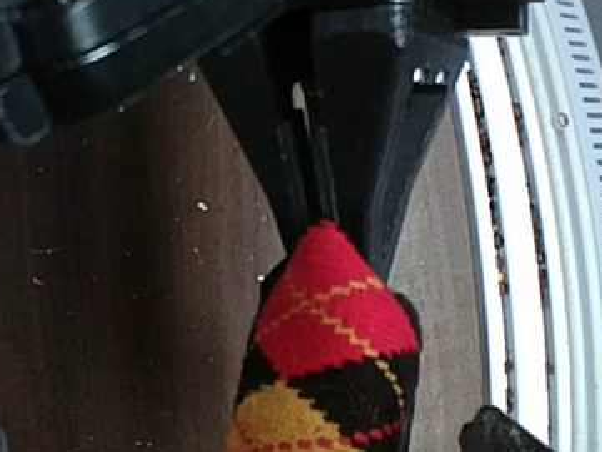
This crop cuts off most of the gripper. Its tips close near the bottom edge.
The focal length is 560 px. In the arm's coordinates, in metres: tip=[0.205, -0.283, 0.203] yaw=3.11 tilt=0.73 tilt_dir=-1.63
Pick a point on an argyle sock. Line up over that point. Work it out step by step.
Argyle sock: at (319, 439)
Going straight down, the gripper lands at: (231, 432)
Offset right in the image ≈ 0.016 m
Offset up in the image ≈ 0.000 m
Image right, in the arm's axes = (cos(yaw), sin(yaw)) = (cos(3.11), sin(3.11)) = (-1.000, 0.032)
Image up, in the arm's axes = (-sin(yaw), cos(yaw)) = (-0.032, -1.000)
Move = offset right × image right + offset up × image up = 0.016 × (-1.000, 0.032) + 0.000 × (-0.032, -1.000) = (-0.016, 0.001) m
Target = tip + move = (0.205, -0.283) + (-0.016, 0.001) = (0.189, -0.282) m
Length of the move = √((-0.016)² + 0.001²) = 0.016 m
Lined up before moving (within 0.02 m)? 0.016 < 0.02, so yes
